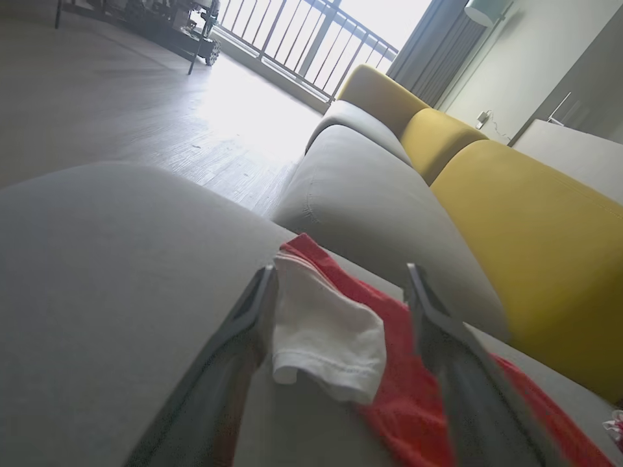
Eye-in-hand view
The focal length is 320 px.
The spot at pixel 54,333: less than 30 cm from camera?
Yes
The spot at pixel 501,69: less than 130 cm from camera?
No
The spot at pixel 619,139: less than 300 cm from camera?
Yes
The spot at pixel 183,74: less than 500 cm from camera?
Yes
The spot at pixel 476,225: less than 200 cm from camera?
Yes
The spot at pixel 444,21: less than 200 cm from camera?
No
